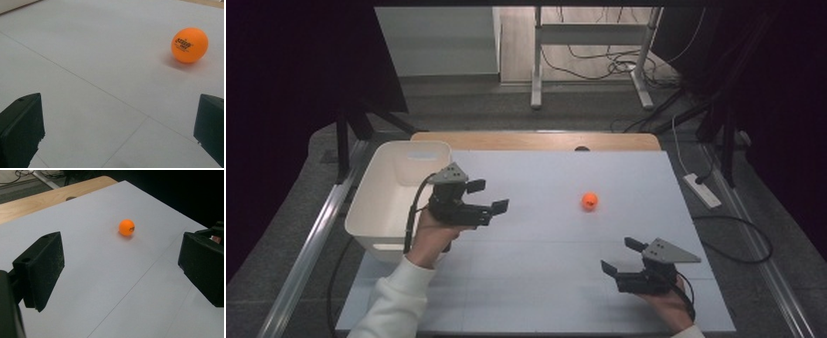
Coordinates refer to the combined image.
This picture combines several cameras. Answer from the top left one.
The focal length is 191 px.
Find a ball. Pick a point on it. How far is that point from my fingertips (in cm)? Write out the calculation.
Where the fingertips would meet: pixel (116, 105), depth ≈ 11.2 cm
Ball: pixel (189, 45), depth ≈ 20.8 cm
Ahead = object depth - fingertip depth = 20.8 - 11.2 = 9.6 cm
Right of the fingertips ≈ 8.8 cm
Down from the fingertips ≈ -6.1 cm
Distance = √(ahead² + right² + down²) = √(9.6² + 8.8² + (-6.1)²) = 14.4 cm
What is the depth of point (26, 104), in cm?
8.4
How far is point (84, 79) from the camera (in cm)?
22.4
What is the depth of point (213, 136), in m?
0.09
